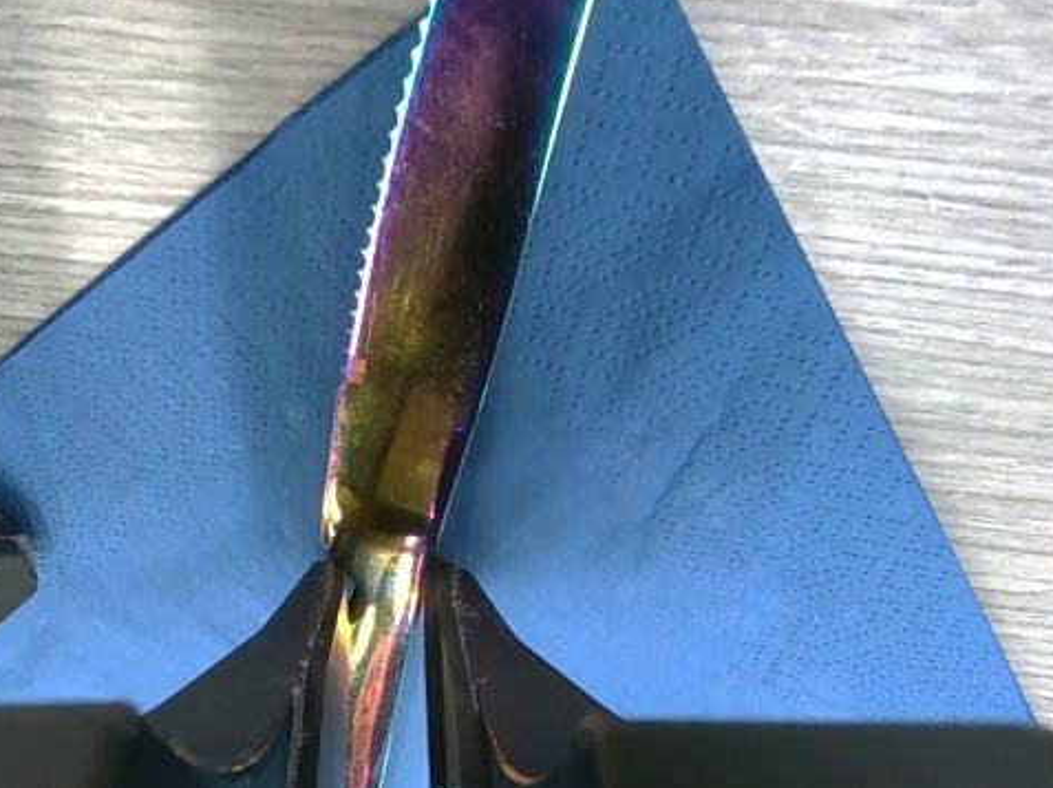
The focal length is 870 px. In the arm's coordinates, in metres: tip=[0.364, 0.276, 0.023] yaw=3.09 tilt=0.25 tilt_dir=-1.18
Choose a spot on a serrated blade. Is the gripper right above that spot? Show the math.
Serrated blade: pixel (504, 25)
Where the gripper would land: (395, 586)
Offset right in the image ≈ 0.012 m
Offset up in the image ≈ 0.088 m
Image right, in the arm's axes = (cos(yaw), sin(yaw)) = (cos(3.09), sin(3.09)) = (-0.999, 0.052)
Image up, in the arm's axes = (-sin(yaw), cos(yaw)) = (-0.052, -0.999)
Move = offset right × image right + offset up × image up = 0.012 × (-0.999, 0.052) + 0.088 × (-0.052, -0.999) = (-0.017, -0.087) m
Goal = tip + move = (0.364, 0.276) + (-0.017, -0.087) = (0.347, 0.189) m
Length of the move = √((-0.017)² + (-0.087)²) = 0.089 m
Lined up (within 0.02 m)? 0.089 ≥ 0.02, so no
